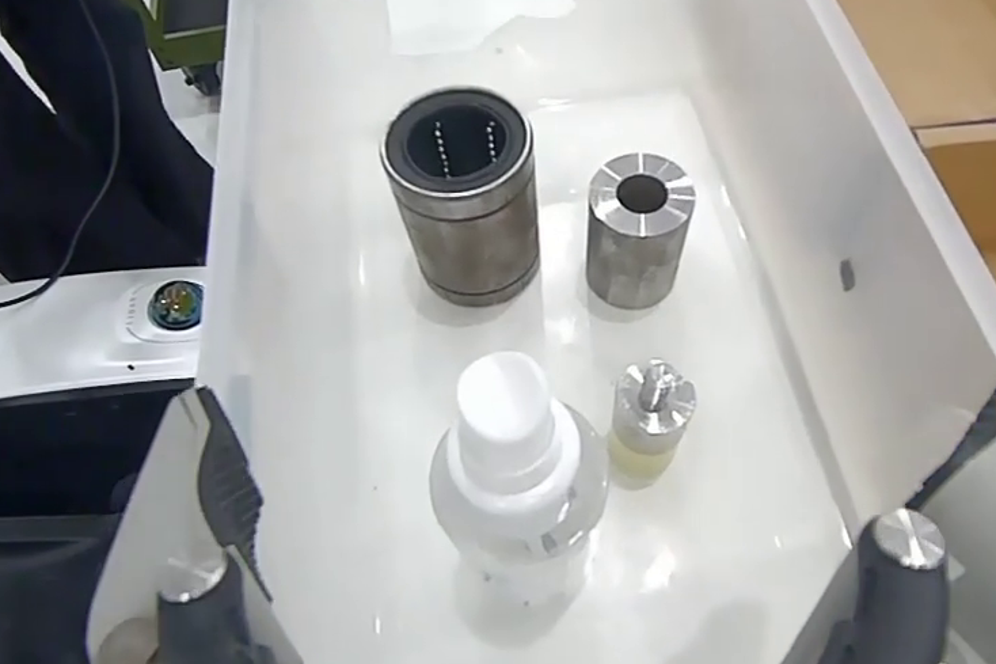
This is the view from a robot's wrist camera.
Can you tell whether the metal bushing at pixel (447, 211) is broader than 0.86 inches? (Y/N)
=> Y
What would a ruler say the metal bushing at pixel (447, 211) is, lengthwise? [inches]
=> 3.1 inches
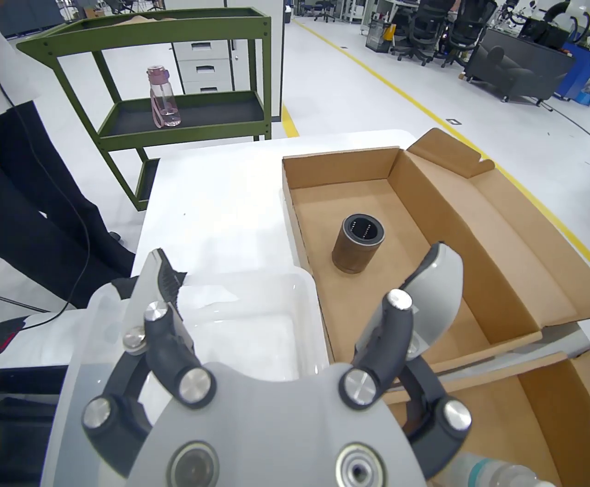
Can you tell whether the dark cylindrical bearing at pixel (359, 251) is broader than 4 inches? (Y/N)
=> N
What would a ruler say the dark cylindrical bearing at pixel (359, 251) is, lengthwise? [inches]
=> 3.2 inches
